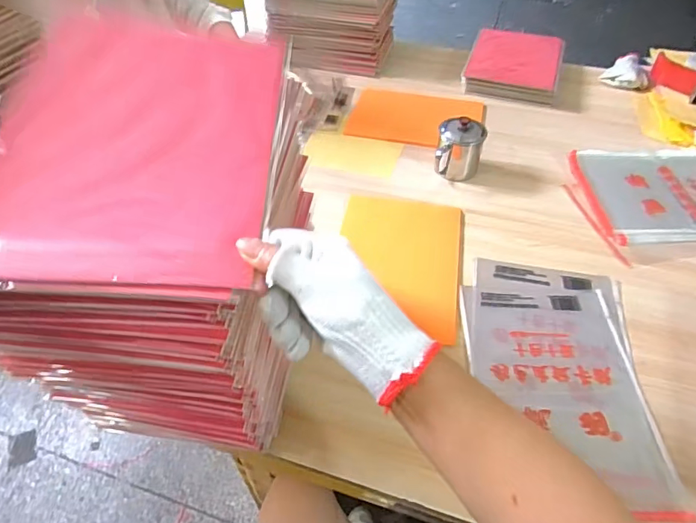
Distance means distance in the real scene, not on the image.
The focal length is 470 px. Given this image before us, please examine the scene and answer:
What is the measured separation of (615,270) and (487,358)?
0.957 ft

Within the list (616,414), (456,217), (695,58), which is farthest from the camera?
(695,58)

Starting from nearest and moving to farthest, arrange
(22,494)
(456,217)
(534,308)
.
(534,308)
(456,217)
(22,494)

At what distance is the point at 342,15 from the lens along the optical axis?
1189 millimetres

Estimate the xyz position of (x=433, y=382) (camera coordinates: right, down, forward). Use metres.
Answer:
(0.052, 0.073, 0.280)

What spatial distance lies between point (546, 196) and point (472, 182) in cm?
14.5

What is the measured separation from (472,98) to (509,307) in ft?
2.136

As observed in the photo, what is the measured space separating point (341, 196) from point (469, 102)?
0.463 metres

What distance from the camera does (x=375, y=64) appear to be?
1226mm

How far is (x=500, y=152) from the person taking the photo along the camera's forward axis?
1023 millimetres

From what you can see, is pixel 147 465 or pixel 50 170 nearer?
pixel 50 170

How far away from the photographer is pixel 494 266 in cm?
78.8

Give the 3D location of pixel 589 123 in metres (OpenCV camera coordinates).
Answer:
(0.564, -0.322, 1.092)

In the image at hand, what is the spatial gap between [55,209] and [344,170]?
2.235 feet

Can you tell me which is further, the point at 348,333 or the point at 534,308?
the point at 534,308

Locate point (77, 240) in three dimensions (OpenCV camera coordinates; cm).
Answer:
(-18.8, -1.5, 32.3)

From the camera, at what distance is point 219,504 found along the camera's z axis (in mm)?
1285

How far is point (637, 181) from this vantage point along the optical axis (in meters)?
0.940

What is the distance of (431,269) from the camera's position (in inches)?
30.61

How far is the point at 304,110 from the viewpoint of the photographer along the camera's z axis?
3.691ft

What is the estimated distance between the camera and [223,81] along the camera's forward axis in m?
0.420

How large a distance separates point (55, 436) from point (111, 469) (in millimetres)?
218
